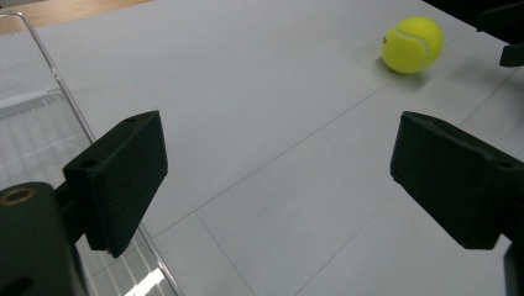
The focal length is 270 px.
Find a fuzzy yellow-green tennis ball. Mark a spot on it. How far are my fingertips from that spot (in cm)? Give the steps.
Where the fingertips would meet: at (273, 136), depth ≈ 10.8 cm
Fuzzy yellow-green tennis ball: at (413, 40), depth ≈ 30.3 cm
Forward = object depth − fingertip depth = 30.3 − 10.8 = 19.5 cm
Right of the fingertips ≈ 16.8 cm
Down from the fingertips ≈ -11.9 cm
Total distance = √(forward² + right² + down²) = √(19.5² + 16.8² + (-11.9)²) = 28.4 cm
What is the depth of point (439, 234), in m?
0.223
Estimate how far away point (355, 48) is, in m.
0.371
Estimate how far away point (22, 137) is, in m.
0.226
